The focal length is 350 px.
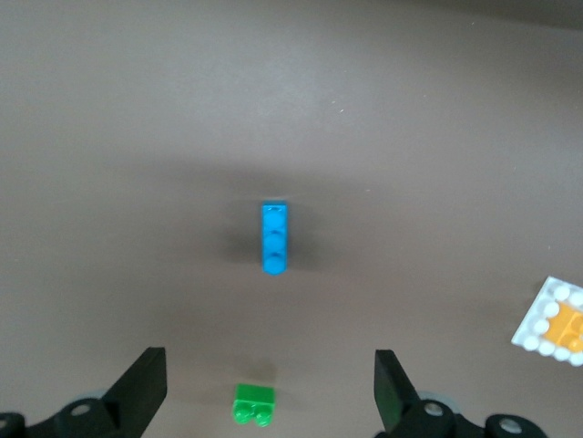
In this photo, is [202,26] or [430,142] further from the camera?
[430,142]

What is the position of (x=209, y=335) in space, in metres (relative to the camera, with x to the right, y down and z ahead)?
(-0.132, 0.176, 0.552)

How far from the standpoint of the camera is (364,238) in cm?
52.8

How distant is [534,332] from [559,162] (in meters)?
0.28

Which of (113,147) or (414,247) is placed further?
(414,247)

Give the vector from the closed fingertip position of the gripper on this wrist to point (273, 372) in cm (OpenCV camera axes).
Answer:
(-2.3, 18.3, 41.4)

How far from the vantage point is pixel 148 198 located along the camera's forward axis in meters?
0.49

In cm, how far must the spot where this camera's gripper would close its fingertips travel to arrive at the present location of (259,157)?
35.9

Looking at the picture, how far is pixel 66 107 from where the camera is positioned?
0.45 m

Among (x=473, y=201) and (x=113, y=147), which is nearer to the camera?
(x=113, y=147)

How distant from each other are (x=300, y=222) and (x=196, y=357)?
0.903ft

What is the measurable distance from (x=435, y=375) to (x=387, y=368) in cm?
55.6

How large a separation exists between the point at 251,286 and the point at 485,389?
455 mm

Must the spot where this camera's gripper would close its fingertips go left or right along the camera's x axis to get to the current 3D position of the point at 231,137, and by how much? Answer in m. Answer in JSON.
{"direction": "left", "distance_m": 0.074}

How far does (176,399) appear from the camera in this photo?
1.900 feet

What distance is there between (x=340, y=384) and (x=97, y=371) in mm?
394

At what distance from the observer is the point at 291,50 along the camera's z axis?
455 mm

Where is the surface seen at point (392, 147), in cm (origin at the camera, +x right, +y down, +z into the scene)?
(13.8, -10.6, 49.6)

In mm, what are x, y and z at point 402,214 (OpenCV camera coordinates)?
(160, -12, 523)

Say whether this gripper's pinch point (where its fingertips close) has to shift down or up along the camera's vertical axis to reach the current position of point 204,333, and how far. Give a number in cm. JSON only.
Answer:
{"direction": "down", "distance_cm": 11.0}

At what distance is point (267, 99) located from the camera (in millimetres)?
468

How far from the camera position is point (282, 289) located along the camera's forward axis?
54.0cm

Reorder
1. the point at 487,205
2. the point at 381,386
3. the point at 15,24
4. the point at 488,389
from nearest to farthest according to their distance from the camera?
1. the point at 381,386
2. the point at 15,24
3. the point at 487,205
4. the point at 488,389

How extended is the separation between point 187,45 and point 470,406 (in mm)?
736

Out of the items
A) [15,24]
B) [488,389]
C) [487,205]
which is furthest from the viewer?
[488,389]

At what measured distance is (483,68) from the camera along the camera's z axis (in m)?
0.48

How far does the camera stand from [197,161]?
482mm
